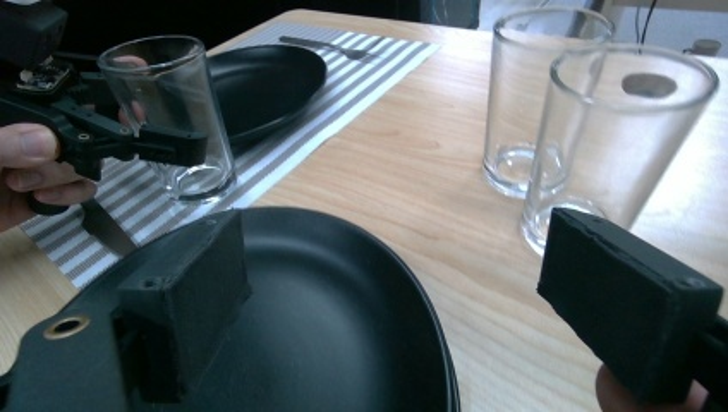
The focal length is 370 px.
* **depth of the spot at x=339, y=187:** 301 millimeters
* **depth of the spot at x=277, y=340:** 202 millimeters
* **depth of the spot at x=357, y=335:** 194 millimeters
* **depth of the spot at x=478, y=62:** 425 millimeters
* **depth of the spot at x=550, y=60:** 191 millimeters
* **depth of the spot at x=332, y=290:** 214 millimeters
